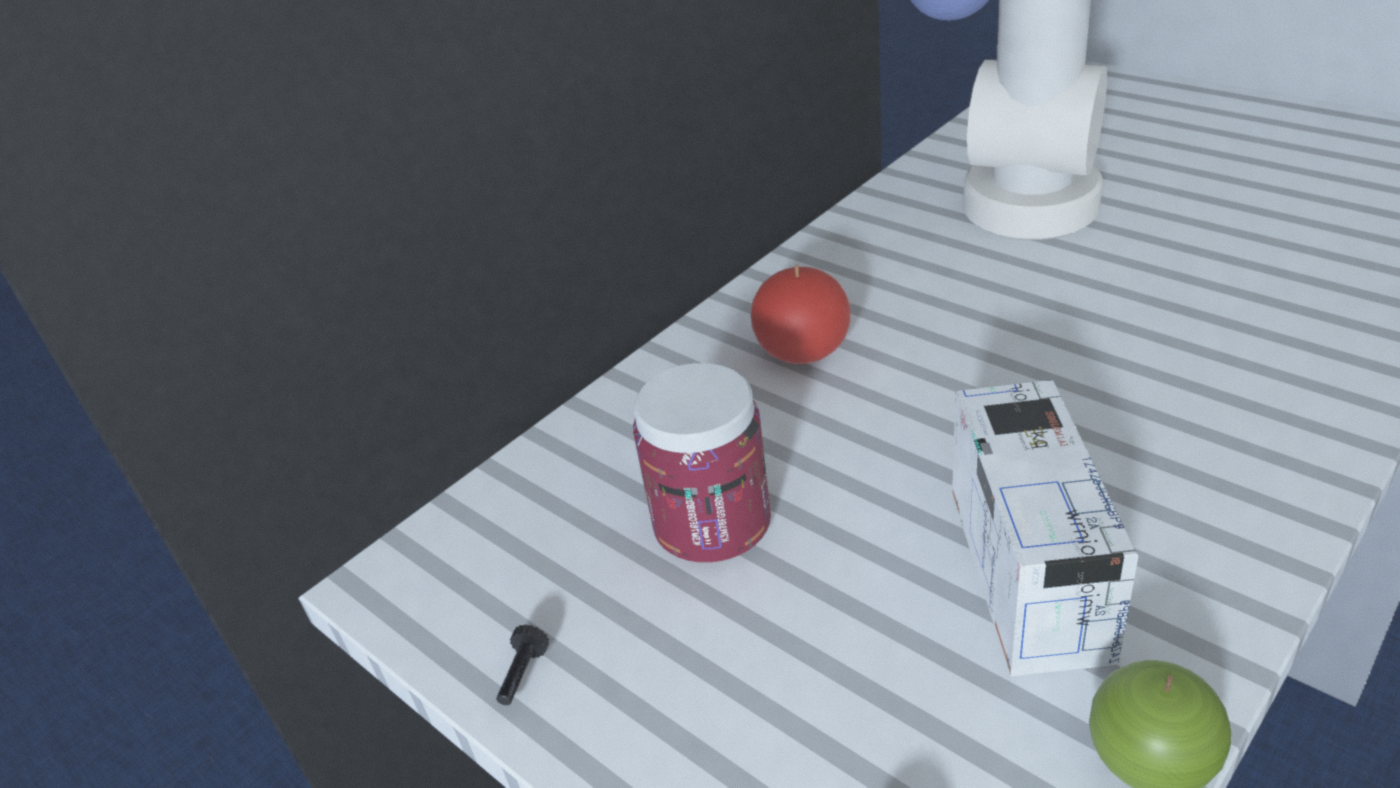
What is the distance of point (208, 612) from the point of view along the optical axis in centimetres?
101.7

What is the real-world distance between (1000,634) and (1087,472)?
4.34 inches

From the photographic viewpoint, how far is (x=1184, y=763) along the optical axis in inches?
20.97

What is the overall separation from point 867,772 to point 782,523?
20.1 cm

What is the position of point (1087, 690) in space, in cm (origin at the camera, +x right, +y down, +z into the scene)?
(22.2, 17.0, 62.4)

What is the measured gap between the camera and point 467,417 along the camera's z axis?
45.93 inches

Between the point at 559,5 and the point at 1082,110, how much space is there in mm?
506

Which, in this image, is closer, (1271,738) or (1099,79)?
(1099,79)

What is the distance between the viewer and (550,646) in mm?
696

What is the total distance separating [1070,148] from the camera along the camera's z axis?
0.95 meters

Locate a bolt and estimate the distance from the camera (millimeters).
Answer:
[525,649], 676 millimeters

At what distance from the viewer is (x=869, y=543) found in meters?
0.73

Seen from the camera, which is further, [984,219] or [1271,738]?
[1271,738]

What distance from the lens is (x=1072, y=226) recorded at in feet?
3.27

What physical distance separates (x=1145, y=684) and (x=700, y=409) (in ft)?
0.97

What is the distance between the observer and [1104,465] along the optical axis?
2.509 feet

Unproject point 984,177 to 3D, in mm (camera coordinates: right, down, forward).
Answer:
(271, -207, 1038)

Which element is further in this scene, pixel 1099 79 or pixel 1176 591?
pixel 1099 79
